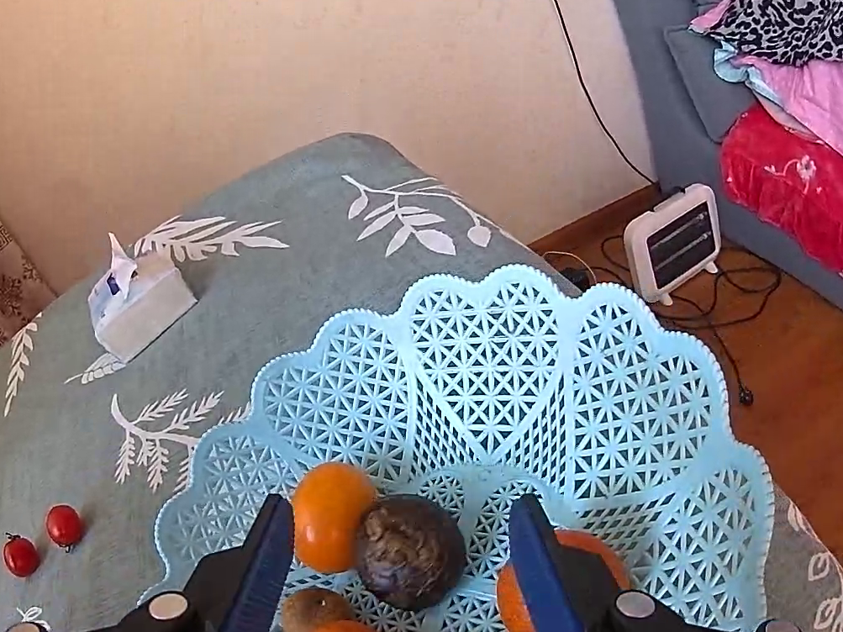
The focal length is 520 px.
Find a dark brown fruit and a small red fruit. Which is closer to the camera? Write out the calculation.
Dark brown fruit: pixel (409, 545), depth: about 16.9 cm
Small red fruit: pixel (22, 556), depth: about 27.7 cm
Depths: 16.9 < 27.7
Answer: dark brown fruit
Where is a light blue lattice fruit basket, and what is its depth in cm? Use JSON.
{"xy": [503, 386], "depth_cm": 20.5}
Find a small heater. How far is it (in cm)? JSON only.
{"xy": [671, 242], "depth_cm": 110.9}
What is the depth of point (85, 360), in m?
0.46
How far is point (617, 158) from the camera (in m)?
1.36
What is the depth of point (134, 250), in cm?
56.6
